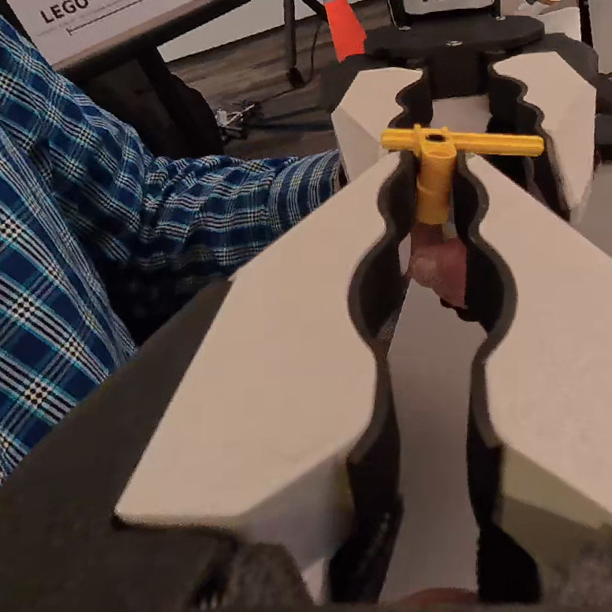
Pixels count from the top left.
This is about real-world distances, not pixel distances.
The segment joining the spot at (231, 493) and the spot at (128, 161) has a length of 15.8 in.
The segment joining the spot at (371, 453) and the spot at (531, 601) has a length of 10.2 in.
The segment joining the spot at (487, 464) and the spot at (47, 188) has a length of 13.7 in.
